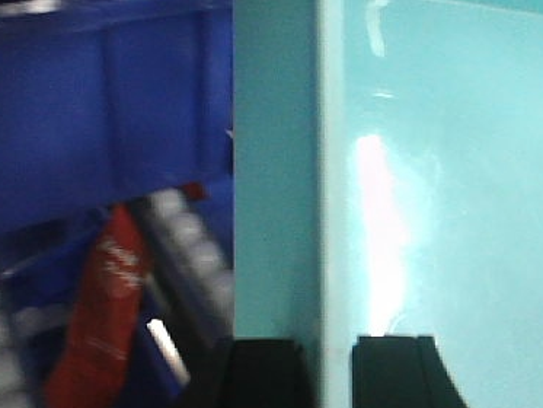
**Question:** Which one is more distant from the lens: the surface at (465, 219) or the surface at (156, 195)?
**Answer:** The surface at (156, 195)

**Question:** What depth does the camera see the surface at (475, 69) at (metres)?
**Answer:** 0.232 meters

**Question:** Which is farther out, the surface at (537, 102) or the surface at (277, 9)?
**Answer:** The surface at (537, 102)

